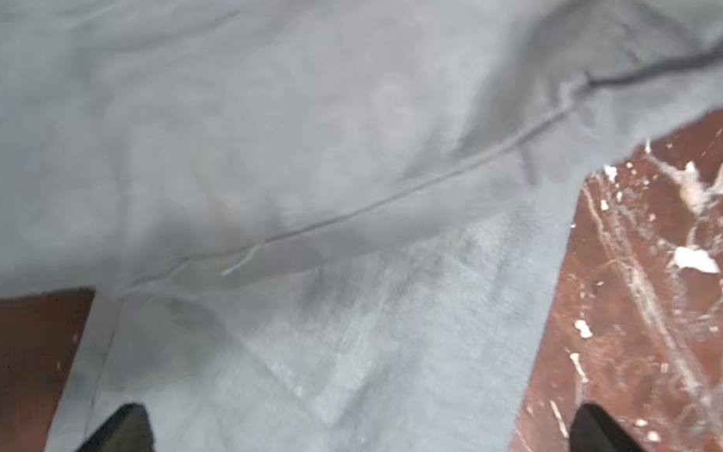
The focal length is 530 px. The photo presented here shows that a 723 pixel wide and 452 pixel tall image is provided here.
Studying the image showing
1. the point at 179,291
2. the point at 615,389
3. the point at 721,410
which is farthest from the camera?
the point at 721,410

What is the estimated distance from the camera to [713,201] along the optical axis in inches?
10.44

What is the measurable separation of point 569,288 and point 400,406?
88mm

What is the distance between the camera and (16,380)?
167 mm

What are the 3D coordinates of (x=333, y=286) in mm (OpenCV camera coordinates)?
(-10, 19, 197)

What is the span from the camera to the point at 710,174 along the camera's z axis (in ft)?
0.871

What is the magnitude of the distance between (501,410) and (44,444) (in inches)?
6.23

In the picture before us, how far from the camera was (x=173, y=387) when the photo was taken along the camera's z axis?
181mm

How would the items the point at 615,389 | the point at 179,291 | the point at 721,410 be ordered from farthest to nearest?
1. the point at 721,410
2. the point at 615,389
3. the point at 179,291

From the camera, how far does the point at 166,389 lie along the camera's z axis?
18.0 cm

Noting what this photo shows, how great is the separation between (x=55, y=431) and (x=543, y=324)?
0.178 meters

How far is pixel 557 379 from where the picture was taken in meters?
0.230

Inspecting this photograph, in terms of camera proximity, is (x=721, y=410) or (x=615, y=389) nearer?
(x=615, y=389)

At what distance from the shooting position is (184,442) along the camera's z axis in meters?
0.182

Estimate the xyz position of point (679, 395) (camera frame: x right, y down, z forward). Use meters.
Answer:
(0.144, 0.069, 0.252)

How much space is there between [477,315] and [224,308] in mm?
97

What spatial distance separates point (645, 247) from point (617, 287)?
0.080 feet

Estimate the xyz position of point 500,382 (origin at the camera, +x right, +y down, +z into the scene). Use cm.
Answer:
(5.5, 5.6, 22.0)

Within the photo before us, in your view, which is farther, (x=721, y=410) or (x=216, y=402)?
(x=721, y=410)

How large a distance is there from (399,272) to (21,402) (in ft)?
0.415

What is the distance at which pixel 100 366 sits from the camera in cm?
17.4

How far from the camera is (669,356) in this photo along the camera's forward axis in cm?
25.1

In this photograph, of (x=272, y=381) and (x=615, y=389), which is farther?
(x=615, y=389)
